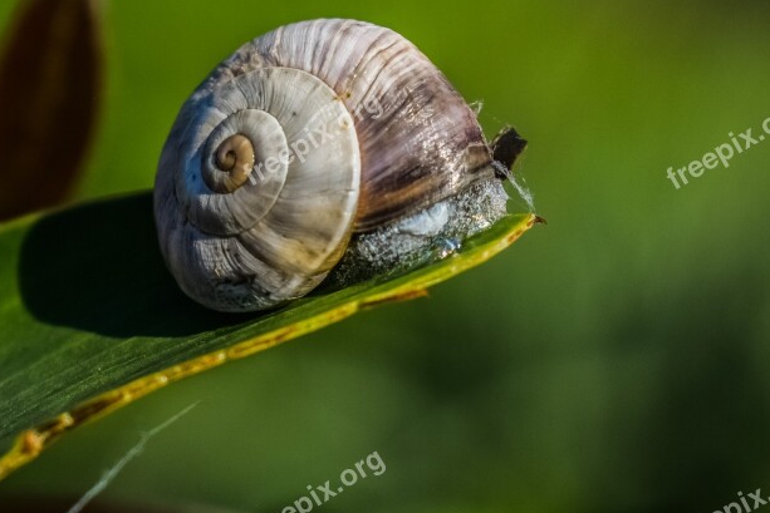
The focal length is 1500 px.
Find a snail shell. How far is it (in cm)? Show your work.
Pixel: (318, 166)
Edge pixels: (157, 223), (471, 111)
Apparent size = sqrt((471 - 157)**2 + (223 - 111)**2) = 333 px
True size ~ 1.5 cm
Distance = focal length * true size / apparent size = 1500 * 1.5 / 333 = 6.8 cm
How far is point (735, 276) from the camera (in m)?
0.09
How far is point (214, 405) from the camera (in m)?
0.09
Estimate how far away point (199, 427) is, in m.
0.09
